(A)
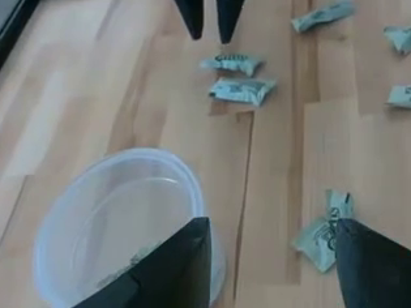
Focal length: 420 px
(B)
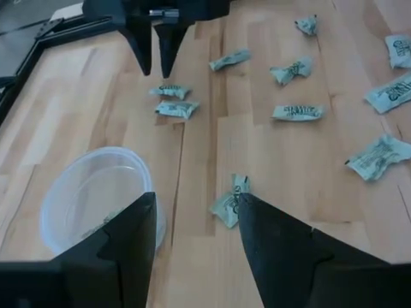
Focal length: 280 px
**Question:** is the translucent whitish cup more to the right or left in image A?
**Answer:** left

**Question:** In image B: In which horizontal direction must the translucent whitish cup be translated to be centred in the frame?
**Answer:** right

